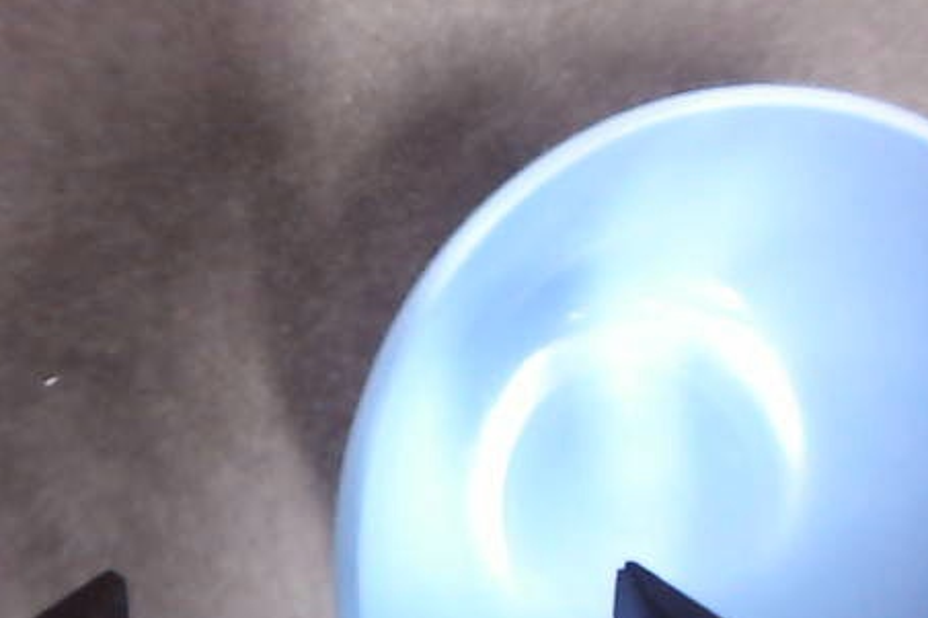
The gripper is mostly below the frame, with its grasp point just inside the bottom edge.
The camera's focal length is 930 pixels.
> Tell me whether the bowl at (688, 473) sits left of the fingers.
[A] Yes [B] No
B
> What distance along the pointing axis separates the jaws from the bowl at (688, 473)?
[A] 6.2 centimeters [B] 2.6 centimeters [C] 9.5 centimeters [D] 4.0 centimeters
A
